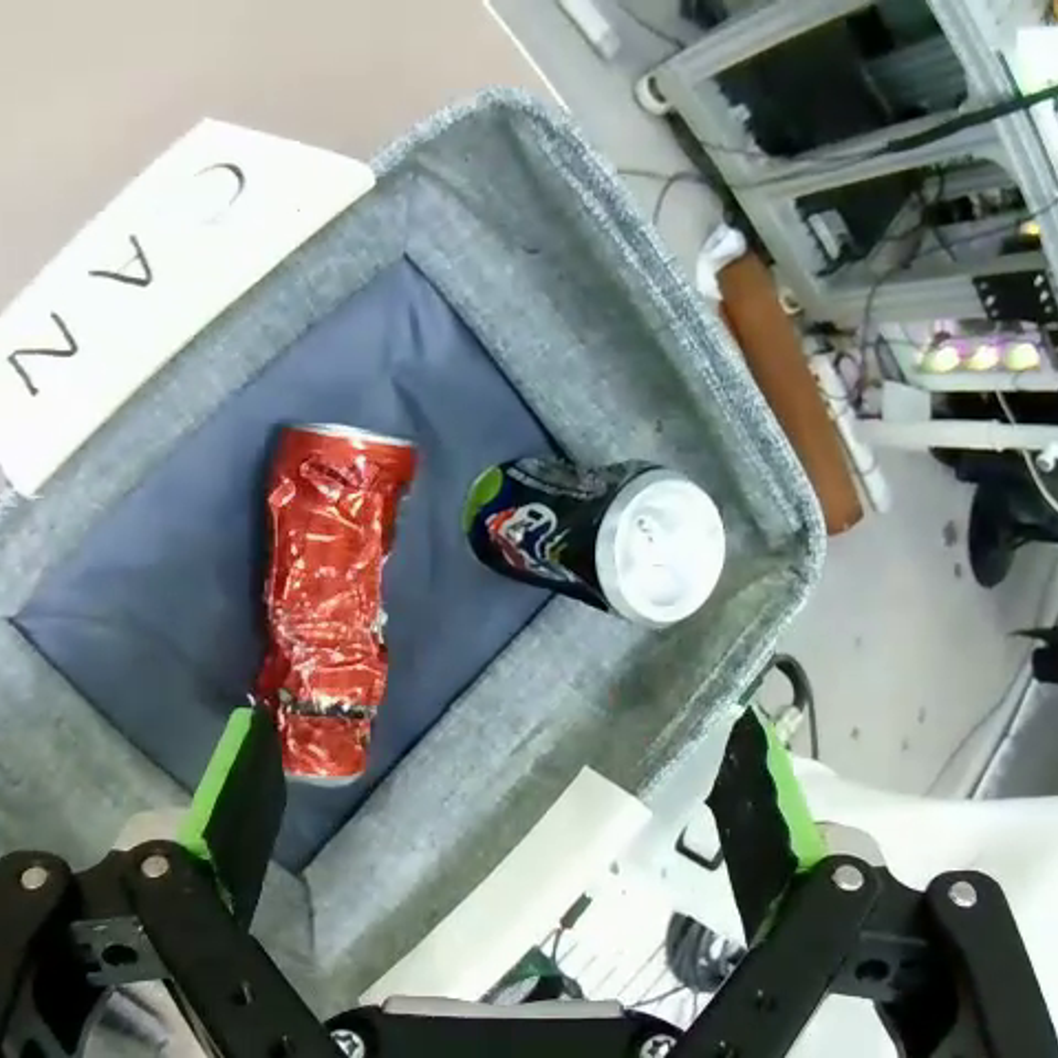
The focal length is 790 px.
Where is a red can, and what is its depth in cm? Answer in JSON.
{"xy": [340, 479], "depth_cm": 30.2}
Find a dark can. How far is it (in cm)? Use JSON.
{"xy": [624, 538], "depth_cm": 27.6}
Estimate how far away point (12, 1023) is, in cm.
6.5
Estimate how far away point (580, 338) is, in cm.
34.1
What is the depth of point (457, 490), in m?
0.370
